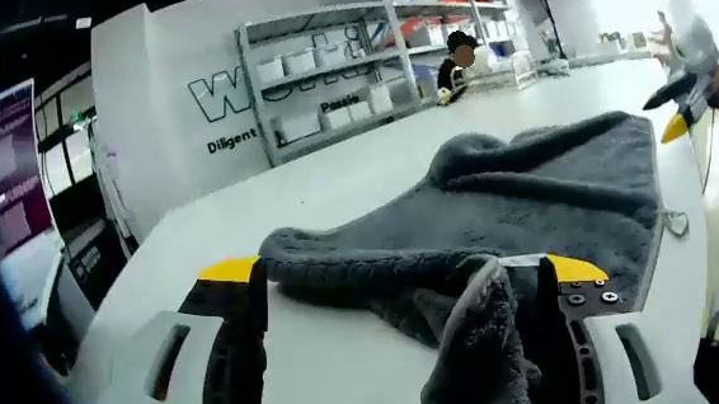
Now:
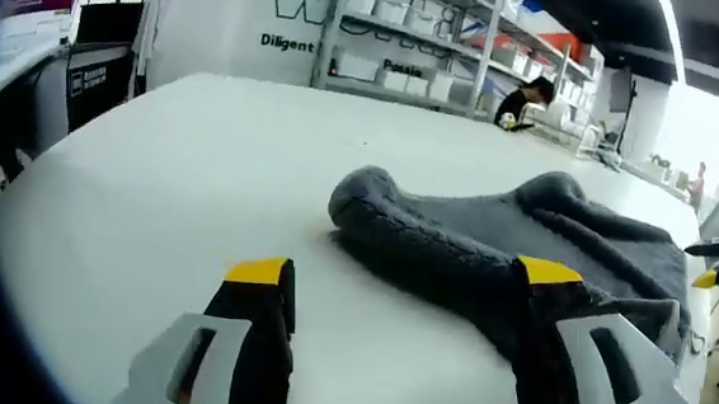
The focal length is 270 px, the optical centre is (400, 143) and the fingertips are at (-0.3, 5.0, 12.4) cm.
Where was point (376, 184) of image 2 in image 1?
[277, 243]
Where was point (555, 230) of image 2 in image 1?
[474, 190]
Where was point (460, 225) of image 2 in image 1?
[372, 236]
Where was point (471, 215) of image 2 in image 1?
[387, 220]
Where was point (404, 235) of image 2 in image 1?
[311, 272]
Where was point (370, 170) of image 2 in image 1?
[275, 233]
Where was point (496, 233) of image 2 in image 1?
[409, 226]
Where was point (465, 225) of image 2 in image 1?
[379, 233]
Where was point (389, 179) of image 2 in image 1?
[292, 232]
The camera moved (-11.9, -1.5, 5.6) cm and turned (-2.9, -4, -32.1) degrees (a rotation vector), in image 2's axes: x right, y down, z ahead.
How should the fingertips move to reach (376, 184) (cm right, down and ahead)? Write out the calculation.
In image 1: (277, 243)
Lens distortion: too large to triangulate
Depth ≈ 19.4 cm
Right of the camera = (x - centre x) * depth / focal length = (376 - 400) * 19.4 / 270 = -1.7 cm
Down from the camera = (y - centre y) * depth / focal length = (184 - 143) * 19.4 / 270 = 2.9 cm
From the fingertips = (right, down, depth) - fingertips = (-1.7, 2.9, 19.4) - (-0.3, 5.0, 12.4) = (-1.4, -2.1, 7.0) cm
Between the fingers? no
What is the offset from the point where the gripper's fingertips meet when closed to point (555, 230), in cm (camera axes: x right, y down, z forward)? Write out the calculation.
In image 1: (474, 190)
Lens distortion: too large to triangulate
Depth ≈ 28.9 cm
Right of the camera ≈ 19.7 cm
Down from the camera ≈ 11.1 cm
From the fingertips = (right, down, depth) - fingertips = (19.7, 11.1, 28.9) - (-0.3, 5.0, 12.4) = (20.0, 6.1, 16.5) cm
Between the fingers? no
